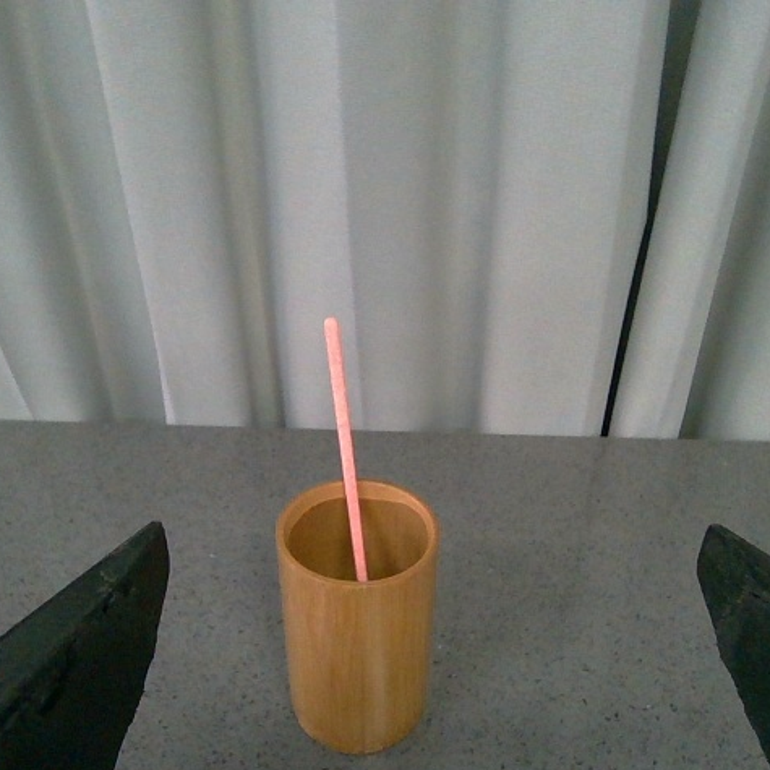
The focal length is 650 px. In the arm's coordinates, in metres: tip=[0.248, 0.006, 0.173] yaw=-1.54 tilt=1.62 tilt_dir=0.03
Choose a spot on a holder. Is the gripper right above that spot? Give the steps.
Holder: pixel (354, 623)
Spot straight below the gripper: below the picture
Offset right in the picture ≈ -0.020 m
Offset up in the picture ≈ 0.141 m
Picture right, in the arm's axes = (cos(yaw), sin(yaw)) = (cos(-1.54), sin(-1.54)) = (0.031, -1.000)
Picture up, in the arm's axes = (-sin(yaw), cos(yaw)) = (1.000, 0.031)
Move = offset right * picture right + offset up * picture up = -0.020 * (0.031, -1.000) + 0.141 * (1.000, 0.031) = (0.140, 0.024) m
New position = tip + move = (0.248, 0.006) + (0.140, 0.024) = (0.388, 0.030) m
Distance to move = sqrt(0.140^2 + 0.024^2) = 0.142 m
Lined up (within 0.02 m)? 0.142 >= 0.02, so no
